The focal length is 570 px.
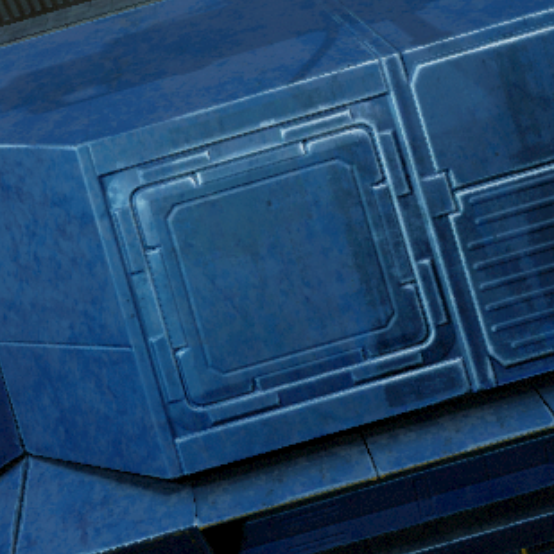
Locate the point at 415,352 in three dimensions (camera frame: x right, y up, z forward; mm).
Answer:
(361, -192, 1586)

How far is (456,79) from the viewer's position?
1.53m

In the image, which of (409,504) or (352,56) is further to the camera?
(409,504)

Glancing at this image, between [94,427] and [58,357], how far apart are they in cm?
22

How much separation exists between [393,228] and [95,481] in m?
1.12

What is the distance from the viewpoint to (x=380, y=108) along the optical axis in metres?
1.53

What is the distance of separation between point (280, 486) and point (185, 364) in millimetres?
418

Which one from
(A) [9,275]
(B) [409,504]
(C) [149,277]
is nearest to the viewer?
(C) [149,277]

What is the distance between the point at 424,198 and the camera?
1.55m

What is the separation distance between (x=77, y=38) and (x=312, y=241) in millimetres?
1421

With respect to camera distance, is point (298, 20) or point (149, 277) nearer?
point (149, 277)

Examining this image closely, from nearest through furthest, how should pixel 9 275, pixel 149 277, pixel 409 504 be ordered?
1. pixel 149 277
2. pixel 9 275
3. pixel 409 504

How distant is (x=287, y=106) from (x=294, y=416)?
2.72ft

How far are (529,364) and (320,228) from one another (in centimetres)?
67

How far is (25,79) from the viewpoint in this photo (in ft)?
6.43

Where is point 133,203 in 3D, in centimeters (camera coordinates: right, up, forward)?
(-39, 20, 150)

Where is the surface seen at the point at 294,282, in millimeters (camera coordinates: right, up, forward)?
(43, -8, 1549)

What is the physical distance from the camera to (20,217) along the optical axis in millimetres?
1606

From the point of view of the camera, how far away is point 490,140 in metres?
1.55

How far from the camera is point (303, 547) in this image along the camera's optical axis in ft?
6.01

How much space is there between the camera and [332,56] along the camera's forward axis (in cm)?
158

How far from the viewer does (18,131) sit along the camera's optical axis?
5.34ft

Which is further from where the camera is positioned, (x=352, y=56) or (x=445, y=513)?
(x=445, y=513)
